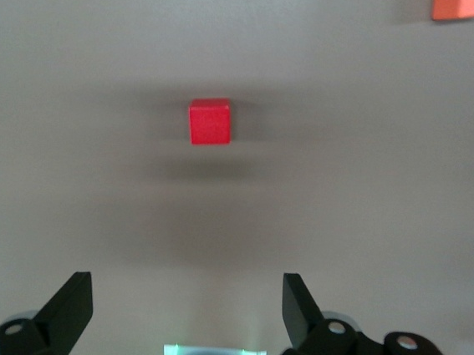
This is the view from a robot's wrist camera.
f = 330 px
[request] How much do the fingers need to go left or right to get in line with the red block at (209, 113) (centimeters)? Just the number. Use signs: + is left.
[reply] -1.0
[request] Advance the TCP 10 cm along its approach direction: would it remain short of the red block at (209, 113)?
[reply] yes
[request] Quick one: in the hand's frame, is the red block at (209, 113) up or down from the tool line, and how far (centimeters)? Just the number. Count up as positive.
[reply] +9.6
